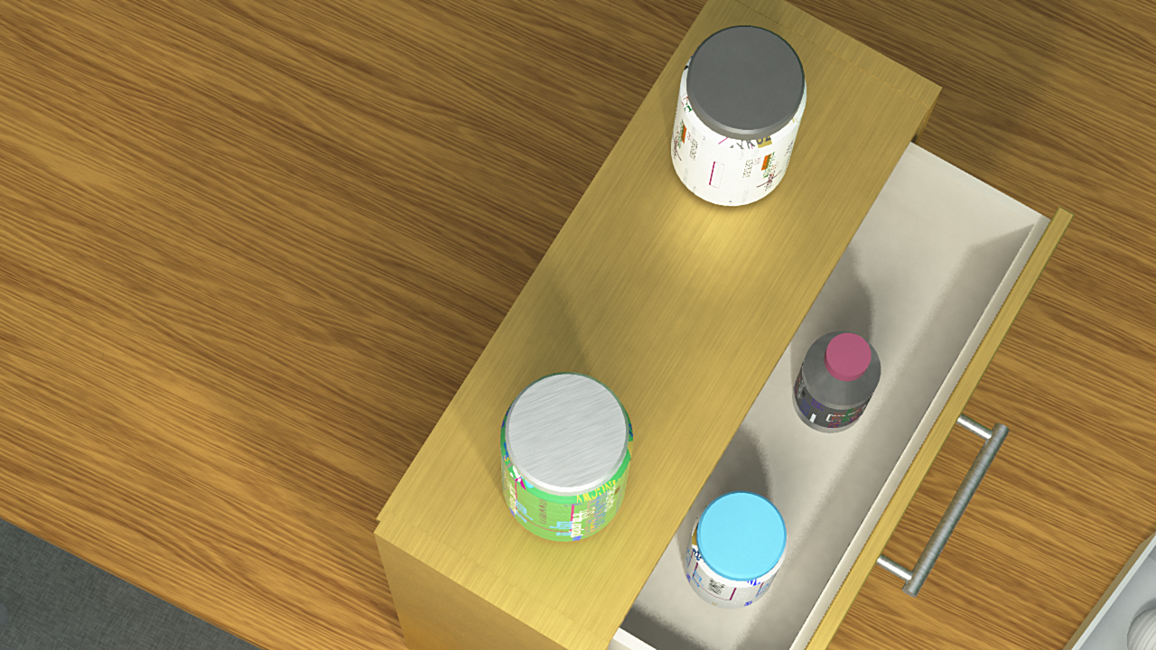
Q1. Is the spot at (x=1136, y=628) or is the bottle near (x=835, y=382) the farther one from the camera?
A) the bottle near (x=835, y=382) B) the spot at (x=1136, y=628)
A1. B)

Q2. Is the spot at (x=230, y=2) or is the spot at (x=416, y=498) the farther one from the camera?
A) the spot at (x=416, y=498) B) the spot at (x=230, y=2)
A2. B)

Q3. Is the spot at (x=973, y=413) or is the jar near (x=565, y=456) the farther one from the camera?
A) the spot at (x=973, y=413) B) the jar near (x=565, y=456)
A3. A)

Q4. depth check: the spot at (x=568, y=624) vs the spot at (x=1100, y=614), which is farther
A) the spot at (x=1100, y=614) B) the spot at (x=568, y=624)
A4. A)

Q5. Depth to the spot at (x=895, y=329), please.
A) 1.71 m B) 0.36 m C) 0.60 m D) 1.02 m
A5. A)

